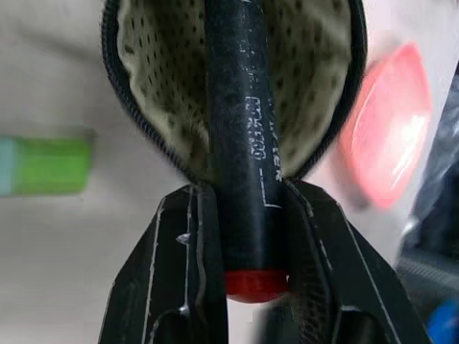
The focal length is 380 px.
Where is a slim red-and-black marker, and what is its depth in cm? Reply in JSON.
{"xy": [241, 118], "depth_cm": 9.8}
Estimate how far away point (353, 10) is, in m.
0.117
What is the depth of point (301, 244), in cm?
7.5
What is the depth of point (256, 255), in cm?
8.5
